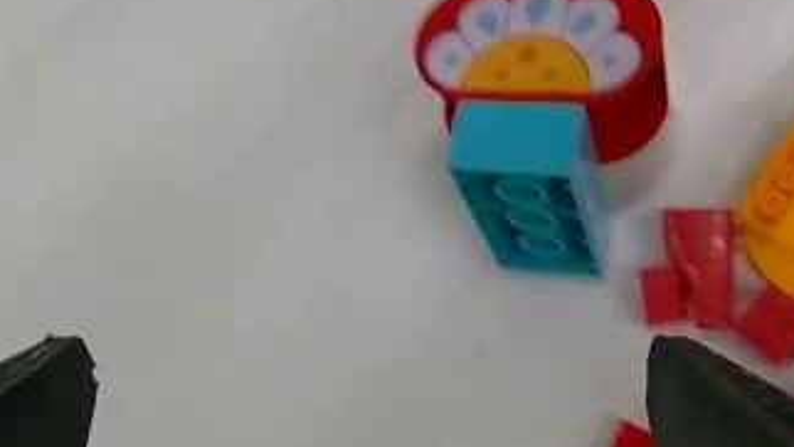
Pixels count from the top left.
How far do I shift left or right to line up with the teal brick at <526, 171>? (Unit: meters) Digits only. Use signs: + is right. +0.036
How far in the gripper's pointing direction does the teal brick at <526, 171> lie beyond the fingertips? (Unit: meters) Digits only. 0.076
